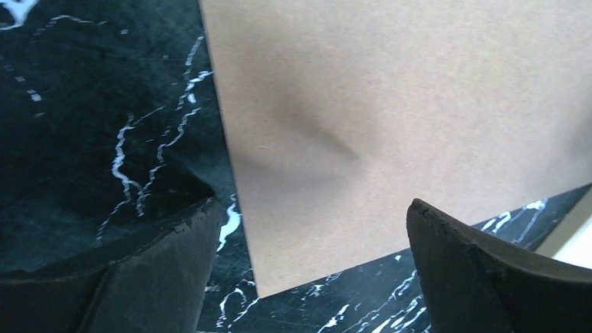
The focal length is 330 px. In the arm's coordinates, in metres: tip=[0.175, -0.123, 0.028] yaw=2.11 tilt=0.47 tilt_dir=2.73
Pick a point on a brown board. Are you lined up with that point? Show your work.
Brown board: pixel (447, 90)
Going straight down, the gripper lands at: (300, 184)
Error right in the image ≈ 0.077 m
Error up in the image ≈ 0.037 m
Image right, in the arm's axes = (cos(yaw), sin(yaw)) = (cos(2.11), sin(2.11)) = (-0.513, 0.858)
Image up, in the arm's axes = (-sin(yaw), cos(yaw)) = (-0.858, -0.513)
Move = error right · image right + error up · image up = 0.077 · (-0.513, 0.858) + 0.037 · (-0.858, -0.513) = (-0.071, 0.047) m
Goal = tip + move = (0.175, -0.123) + (-0.071, 0.047) = (0.104, -0.076) m
Length of the move = √((-0.071)² + 0.047²) = 0.085 m
Lined up (within 0.02 m)? 0.085 ≥ 0.02, so no
